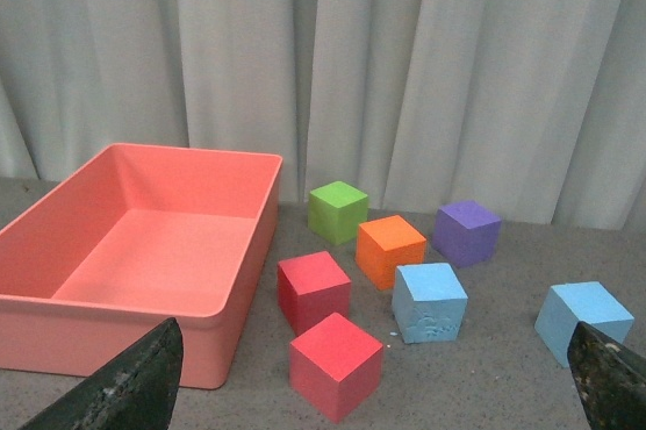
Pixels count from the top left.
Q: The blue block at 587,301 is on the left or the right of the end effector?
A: right
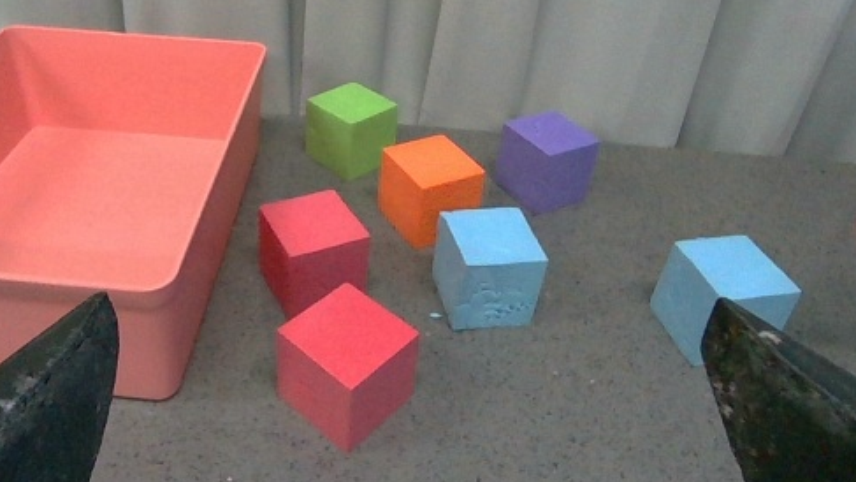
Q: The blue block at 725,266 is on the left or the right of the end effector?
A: right
